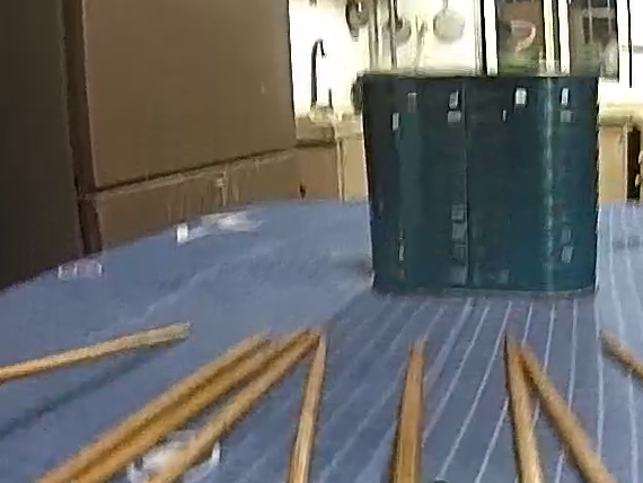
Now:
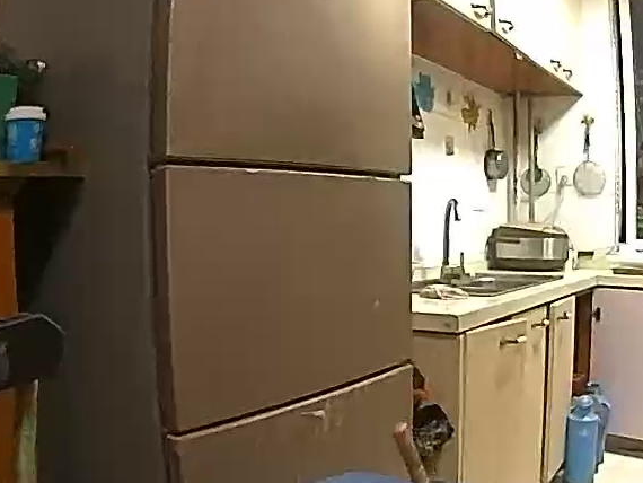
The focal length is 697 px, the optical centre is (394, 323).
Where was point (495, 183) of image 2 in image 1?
[357, 31]
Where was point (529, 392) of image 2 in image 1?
hidden
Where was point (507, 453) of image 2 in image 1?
hidden
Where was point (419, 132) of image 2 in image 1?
out of view
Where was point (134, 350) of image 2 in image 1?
[50, 124]
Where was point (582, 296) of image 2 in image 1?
hidden
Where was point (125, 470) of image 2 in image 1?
[43, 247]
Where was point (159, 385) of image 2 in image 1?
[75, 149]
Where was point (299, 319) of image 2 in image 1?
[196, 94]
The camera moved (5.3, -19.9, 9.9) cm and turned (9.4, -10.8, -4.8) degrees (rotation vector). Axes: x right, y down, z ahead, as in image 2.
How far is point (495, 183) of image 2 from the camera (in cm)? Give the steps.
In image 1: (357, 31)
Lens distortion: too large to triangulate
Depth ≈ 325.7 cm
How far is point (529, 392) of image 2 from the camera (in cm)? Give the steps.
In image 1: hidden, so can't triangulate
Depth ≈ 219.2 cm
